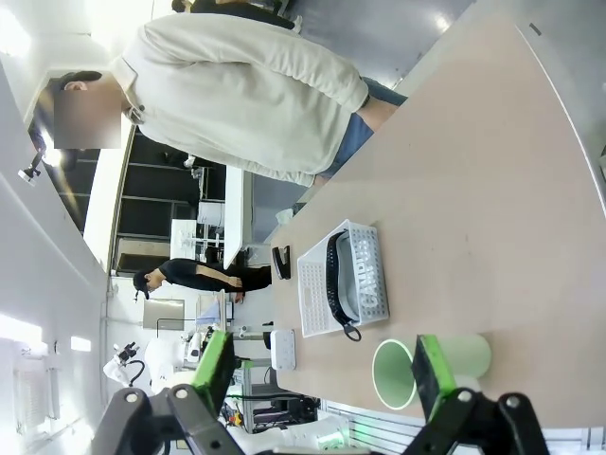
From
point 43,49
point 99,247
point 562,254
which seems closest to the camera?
point 562,254

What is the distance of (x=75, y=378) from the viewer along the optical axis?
3.187m

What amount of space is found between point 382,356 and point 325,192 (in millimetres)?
605

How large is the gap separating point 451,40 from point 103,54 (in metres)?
4.067

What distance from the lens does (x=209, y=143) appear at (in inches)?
34.23

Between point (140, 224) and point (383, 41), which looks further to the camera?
point (140, 224)

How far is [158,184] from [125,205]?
742mm

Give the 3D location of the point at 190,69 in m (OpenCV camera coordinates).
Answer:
(-0.251, -0.369, 0.679)

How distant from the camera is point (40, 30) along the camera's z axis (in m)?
2.604

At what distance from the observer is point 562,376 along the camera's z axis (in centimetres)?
30.0

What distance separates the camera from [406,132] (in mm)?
627

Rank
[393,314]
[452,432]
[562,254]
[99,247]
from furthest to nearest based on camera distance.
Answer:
[99,247] > [393,314] > [562,254] > [452,432]

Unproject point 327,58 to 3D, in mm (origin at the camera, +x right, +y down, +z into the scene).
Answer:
(52, -383, 677)

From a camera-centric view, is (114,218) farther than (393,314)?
Yes

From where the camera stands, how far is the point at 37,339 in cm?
235.2

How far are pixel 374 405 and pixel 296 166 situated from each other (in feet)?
2.078

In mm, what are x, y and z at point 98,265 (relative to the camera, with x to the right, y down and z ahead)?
(-3166, 476, 4640)

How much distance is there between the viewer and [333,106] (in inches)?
32.35

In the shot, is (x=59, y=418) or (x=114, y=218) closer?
(x=59, y=418)

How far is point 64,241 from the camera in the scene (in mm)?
3198

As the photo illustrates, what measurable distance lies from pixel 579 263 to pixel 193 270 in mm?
2471

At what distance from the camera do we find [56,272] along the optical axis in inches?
115.49

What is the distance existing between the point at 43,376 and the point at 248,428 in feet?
6.651
